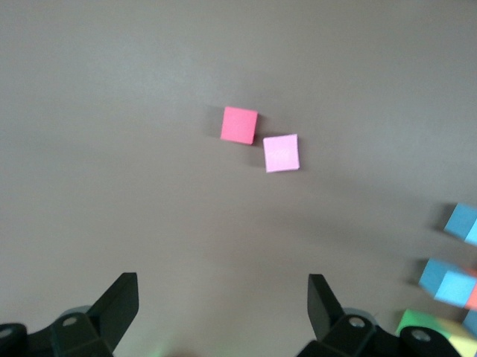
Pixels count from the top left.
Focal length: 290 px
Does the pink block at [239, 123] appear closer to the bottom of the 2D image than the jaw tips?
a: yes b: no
b
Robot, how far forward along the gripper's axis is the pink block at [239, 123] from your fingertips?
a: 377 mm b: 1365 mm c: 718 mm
a
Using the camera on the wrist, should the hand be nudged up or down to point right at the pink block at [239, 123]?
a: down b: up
b
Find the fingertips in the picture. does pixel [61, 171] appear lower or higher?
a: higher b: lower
a
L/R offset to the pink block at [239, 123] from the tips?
Right by 7 mm.
